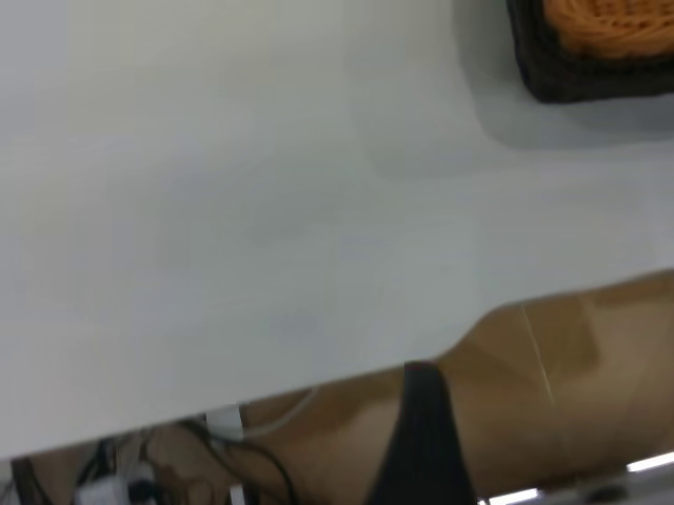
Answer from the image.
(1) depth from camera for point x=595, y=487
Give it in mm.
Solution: 1233 millimetres
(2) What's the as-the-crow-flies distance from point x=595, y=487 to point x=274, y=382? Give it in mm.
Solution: 1008 millimetres
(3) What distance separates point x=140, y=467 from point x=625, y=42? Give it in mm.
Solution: 1183 millimetres
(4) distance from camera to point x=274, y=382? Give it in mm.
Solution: 444 millimetres
